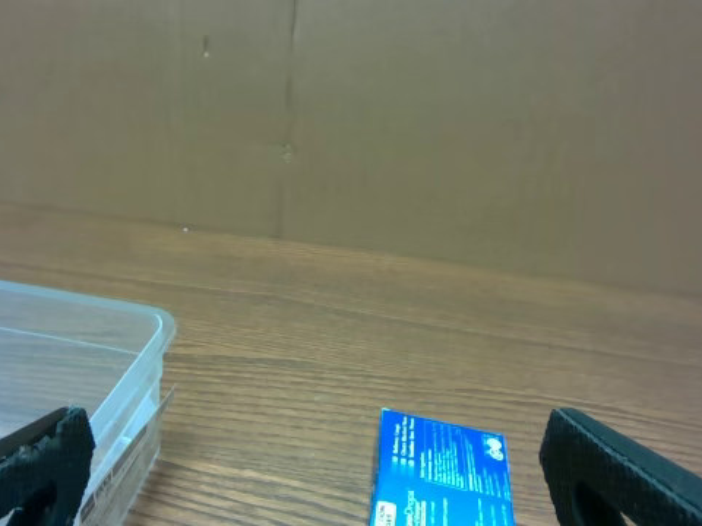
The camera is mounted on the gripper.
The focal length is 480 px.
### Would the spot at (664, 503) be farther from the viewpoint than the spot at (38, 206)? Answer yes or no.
No.

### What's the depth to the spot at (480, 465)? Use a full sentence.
Relative to the camera, the spot at (480, 465) sits at a depth of 29.6 centimetres.

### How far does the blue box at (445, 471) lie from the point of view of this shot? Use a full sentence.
The depth of the blue box at (445, 471) is 28.7 centimetres.

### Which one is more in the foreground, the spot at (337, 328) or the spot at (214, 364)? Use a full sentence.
Between the spot at (337, 328) and the spot at (214, 364), the one more in the foreground is the spot at (214, 364).

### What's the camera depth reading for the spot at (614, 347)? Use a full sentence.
The spot at (614, 347) appears at a camera distance of 49.9 centimetres.

